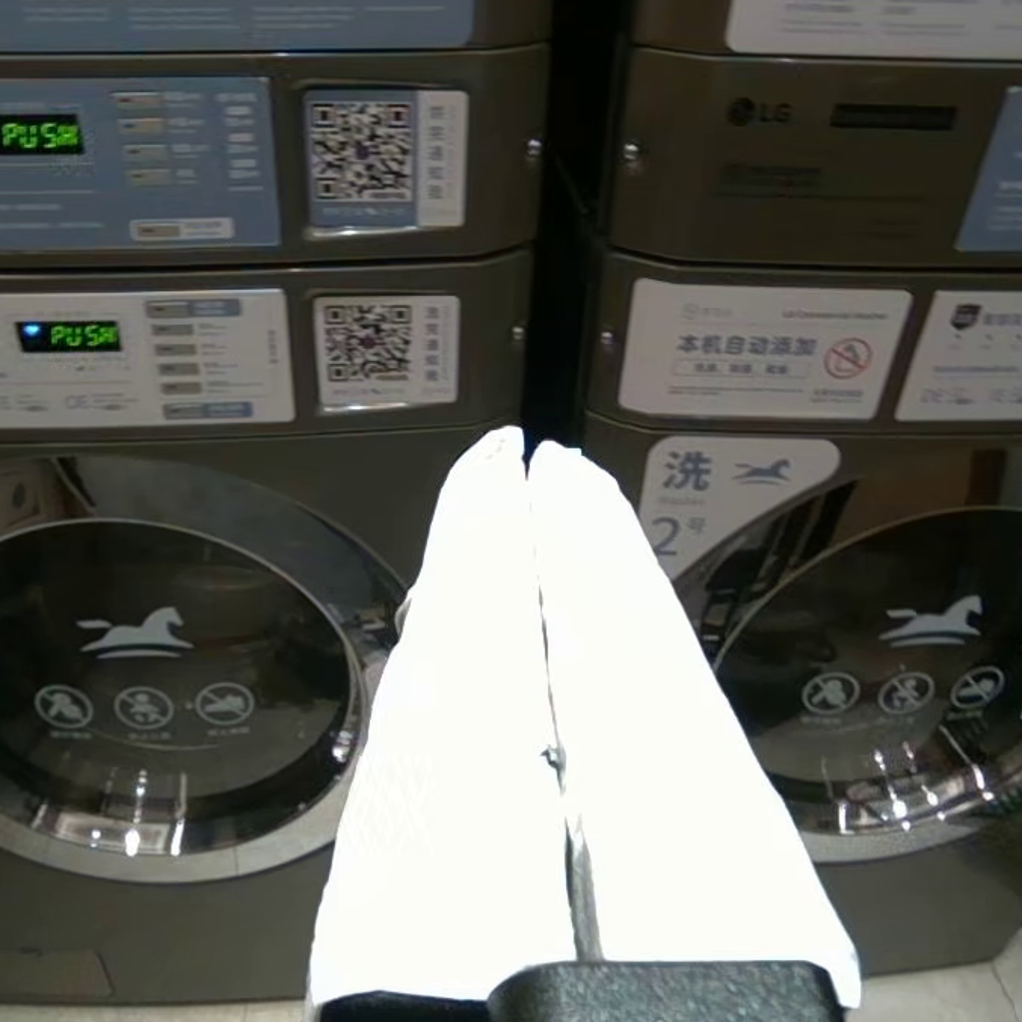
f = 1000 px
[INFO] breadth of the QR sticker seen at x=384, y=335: 9.9 cm
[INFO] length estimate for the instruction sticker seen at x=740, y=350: 19.4 cm
